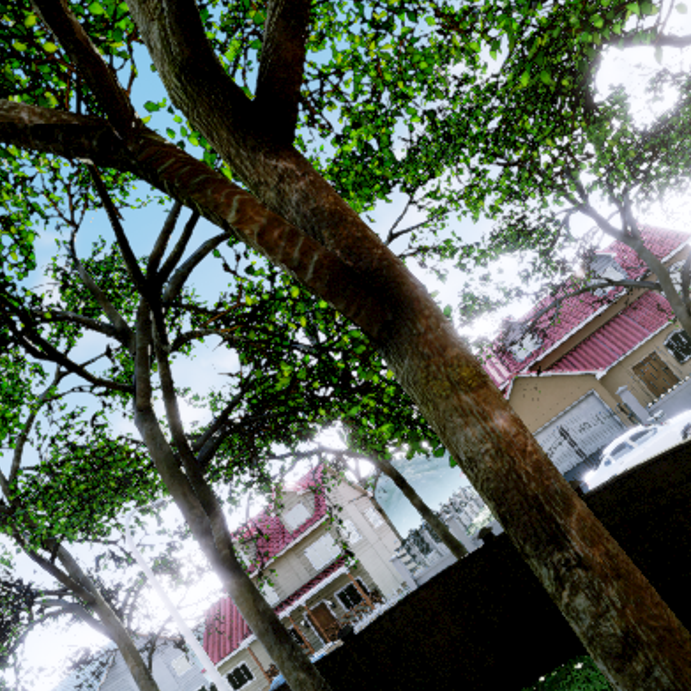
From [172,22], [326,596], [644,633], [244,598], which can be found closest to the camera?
[644,633]

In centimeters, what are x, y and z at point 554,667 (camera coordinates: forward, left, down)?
(877, -356, 549)

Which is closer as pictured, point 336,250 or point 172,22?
point 336,250

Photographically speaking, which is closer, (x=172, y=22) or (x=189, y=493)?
(x=172, y=22)

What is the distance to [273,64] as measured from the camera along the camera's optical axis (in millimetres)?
3759

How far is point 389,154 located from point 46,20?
174 inches

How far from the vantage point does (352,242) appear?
3500mm

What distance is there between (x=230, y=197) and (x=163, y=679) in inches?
1938

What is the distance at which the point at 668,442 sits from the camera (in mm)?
18025

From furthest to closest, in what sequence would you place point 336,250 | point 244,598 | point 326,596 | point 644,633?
1. point 326,596
2. point 244,598
3. point 336,250
4. point 644,633

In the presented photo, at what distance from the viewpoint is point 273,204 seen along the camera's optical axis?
374cm

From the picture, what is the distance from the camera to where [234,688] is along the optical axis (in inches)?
1303

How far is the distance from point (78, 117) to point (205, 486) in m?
7.54

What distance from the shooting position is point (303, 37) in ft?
12.5

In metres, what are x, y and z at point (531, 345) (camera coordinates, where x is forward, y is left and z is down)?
(34.74, -11.46, 0.23)

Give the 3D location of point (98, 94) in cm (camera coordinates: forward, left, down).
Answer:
(324, 128, -126)

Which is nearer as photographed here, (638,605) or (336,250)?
(638,605)

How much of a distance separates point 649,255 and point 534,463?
21701mm

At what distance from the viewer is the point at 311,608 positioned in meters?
31.1

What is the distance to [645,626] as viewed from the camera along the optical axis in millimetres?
2501

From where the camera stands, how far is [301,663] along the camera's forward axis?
29.7 ft

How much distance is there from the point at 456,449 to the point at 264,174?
6.83ft

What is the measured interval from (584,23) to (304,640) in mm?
30621
